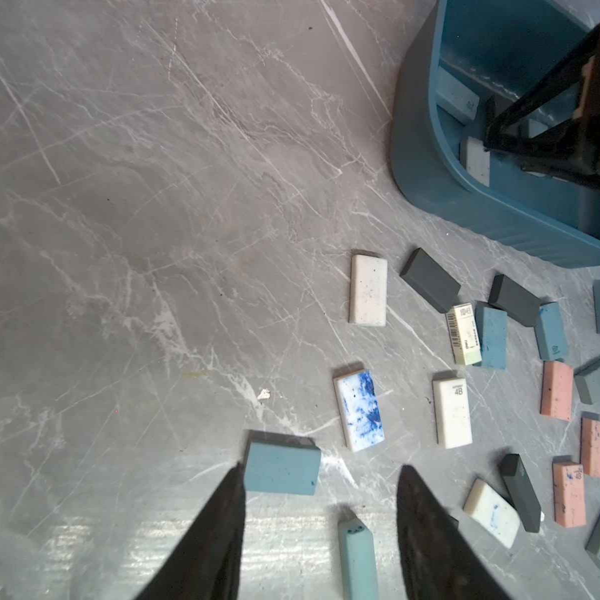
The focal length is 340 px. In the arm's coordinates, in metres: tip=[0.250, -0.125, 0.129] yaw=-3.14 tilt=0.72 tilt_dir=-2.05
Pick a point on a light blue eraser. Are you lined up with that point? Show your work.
Light blue eraser: pixel (281, 470)
Where the gripper would land if lowered straight down: (250, 414)
Gap right in the image: about 0.018 m
Gap up in the image: about -0.029 m
Image right, in the arm's axes = (cos(yaw), sin(yaw)) = (cos(-3.14), sin(-3.14)) = (-1.000, -0.002)
Image up, in the arm's axes = (-sin(yaw), cos(yaw)) = (0.002, -1.000)
Move = gap right * image right + gap up * image up = 0.018 * (-1.000, -0.002) + (-0.029) * (0.002, -1.000) = (-0.018, 0.029) m
Goal = tip + move = (0.250, -0.125) + (-0.018, 0.029) = (0.232, -0.096) m
Distance to move = sqrt((-0.018)^2 + 0.029^2) = 0.034 m
Lined up (within 0.02 m)? 0.034 >= 0.02, so no
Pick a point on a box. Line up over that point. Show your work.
Box: pixel (478, 208)
Where the gripper would land if lowered straight down: (250, 414)
Gap right in the image: about 0.135 m
Gap up in the image: about 0.122 m
Image right, in the arm's axes = (cos(yaw), sin(yaw)) = (cos(-3.14), sin(-3.14)) = (-1.000, -0.002)
Image up, in the arm's axes = (-sin(yaw), cos(yaw)) = (0.002, -1.000)
Move = gap right * image right + gap up * image up = 0.135 * (-1.000, -0.002) + 0.122 * (0.002, -1.000) = (-0.135, -0.122) m
Goal = tip + move = (0.250, -0.125) + (-0.135, -0.122) = (0.115, -0.247) m
Distance to move = sqrt((-0.135)^2 + (-0.122)^2) = 0.182 m
Lined up already (within 0.02 m)? 0.182 >= 0.02, so no
